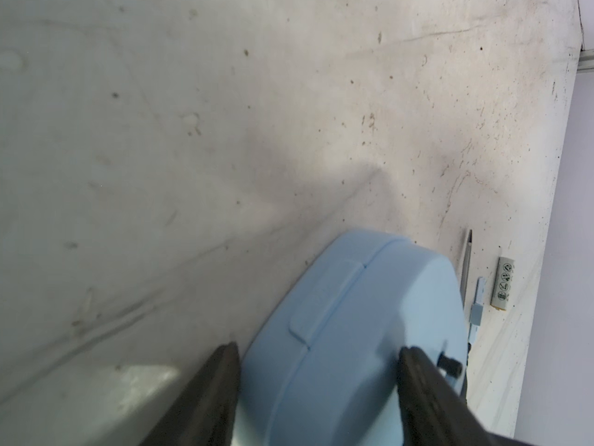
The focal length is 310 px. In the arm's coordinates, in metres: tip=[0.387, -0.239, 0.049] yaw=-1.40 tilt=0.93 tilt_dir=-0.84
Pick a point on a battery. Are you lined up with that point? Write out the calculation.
Battery: at (503, 284)
Spot straight below the gripper: (322, 364)
Gap right in the image ≈ 0.285 m
Gap up in the image ≈ -0.048 m (measured in the arm's xy plane; from this camera angle, the point appears above the landing spot)
Image right, in the arm's axes = (cos(yaw), sin(yaw)) = (cos(-1.40), sin(-1.40)) = (0.170, -0.985)
Image up, in the arm's axes = (-sin(yaw), cos(yaw)) = (0.985, 0.170)
Move = gap right × image right + gap up × image up = 0.285 × (0.170, -0.985) + (-0.048) × (0.985, 0.170) = (0.001, -0.289) m
Target = tip + move = (0.387, -0.239) + (0.001, -0.289) = (0.388, -0.528) m
Length of the move = √(0.001² + (-0.289)²) = 0.289 m
Lined up (within 0.02 m)? 0.289 ≥ 0.02, so no
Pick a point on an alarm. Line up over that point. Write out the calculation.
Alarm: at (342, 322)
Spot straight below the gripper: (322, 364)
Gap right in the image ≈ 0.003 m
Gap up in the image ≈ 0.013 m
Image right, in the arm's axes = (cos(yaw), sin(yaw)) = (cos(-1.40), sin(-1.40)) = (0.170, -0.985)
Image up, in the arm's axes = (-sin(yaw), cos(yaw)) = (0.985, 0.170)
Move = gap right × image right + gap up × image up = 0.003 × (0.170, -0.985) + 0.013 × (0.985, 0.170) = (0.013, -0.001) m
Target = tip + move = (0.387, -0.239) + (0.013, -0.001) = (0.400, -0.240) m
Length of the move = √(0.013² + (-0.001)²) = 0.013 m
Lined up to begin with (within 0.02 m)? 0.013 < 0.02, so yes
